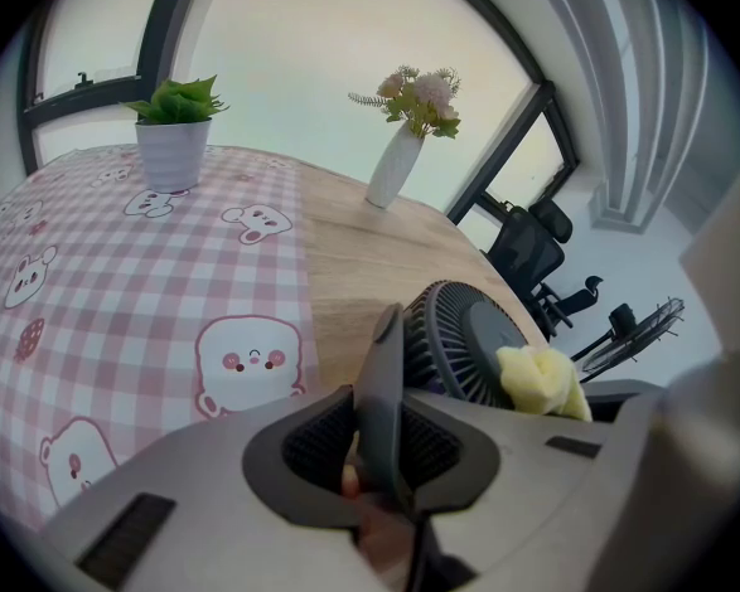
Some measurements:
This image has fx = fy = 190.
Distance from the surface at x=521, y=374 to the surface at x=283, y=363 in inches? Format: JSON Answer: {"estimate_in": 5.8}
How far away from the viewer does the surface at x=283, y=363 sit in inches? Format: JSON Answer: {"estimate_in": 5.2}
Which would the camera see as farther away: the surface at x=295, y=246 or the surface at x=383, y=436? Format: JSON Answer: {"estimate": "surface at x=295, y=246"}
